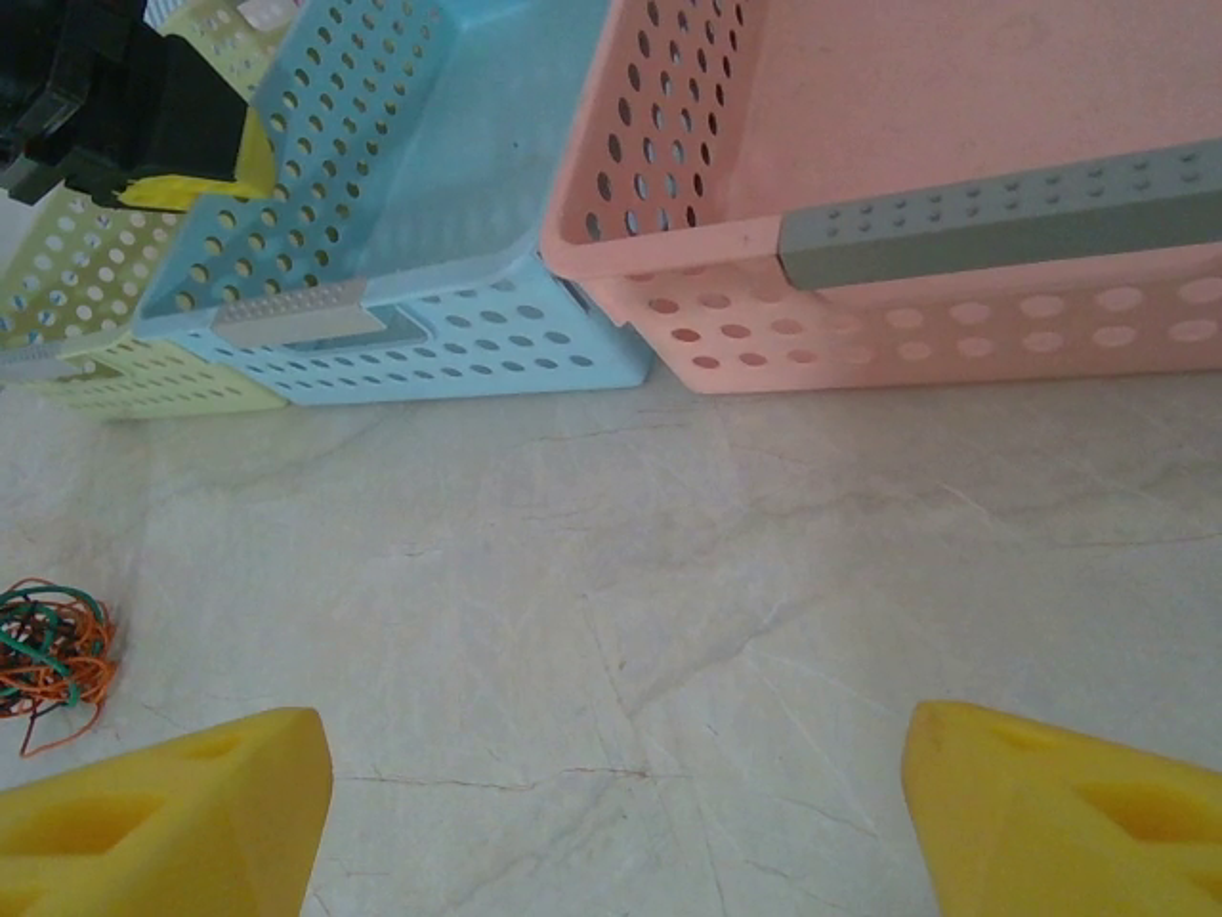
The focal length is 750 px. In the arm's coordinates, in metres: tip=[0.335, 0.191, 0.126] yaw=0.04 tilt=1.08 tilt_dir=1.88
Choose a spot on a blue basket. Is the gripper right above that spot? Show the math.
Blue basket: pixel (388, 281)
Where the gripper would land: (830, 831)
Error right in the image ≈ -0.084 m
Error up in the image ≈ 0.142 m
Image right, in the arm's axes = (cos(yaw), sin(yaw)) = (cos(0.04), sin(0.04)) = (0.999, 0.040)
Image up, in the arm's axes = (-sin(yaw), cos(yaw)) = (-0.040, 0.999)
Move = error right × image right + error up × image up = -0.084 × (0.999, 0.040) + 0.142 × (-0.040, 0.999) = (-0.090, 0.138) m
Target = tip + move = (0.335, 0.191) + (-0.090, 0.138) = (0.245, 0.329) m
Length of the move = √((-0.090)² + 0.138²) = 0.165 m
Lined up (within 0.02 m)? 0.165 ≥ 0.02, so no
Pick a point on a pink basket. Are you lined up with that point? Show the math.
Pink basket: pixel (694, 144)
Where the gripper would land: (830, 831)
Error right in the image ≈ 0.000 m
Error up in the image ≈ 0.202 m
Image right, in the arm's axes = (cos(yaw), sin(yaw)) = (cos(0.04), sin(0.04)) = (0.999, 0.040)
Image up, in the arm's axes = (-sin(yaw), cos(yaw)) = (-0.040, 0.999)
Move = error right × image right + error up × image up = 0.000 × (0.999, 0.040) + 0.202 × (-0.040, 0.999) = (-0.008, 0.202) m
Target = tip + move = (0.335, 0.191) + (-0.008, 0.202) = (0.327, 0.393) m
Length of the move = √((-0.008)² + 0.202²) = 0.202 m
Lined up (within 0.02 m)? 0.202 ≥ 0.02, so no
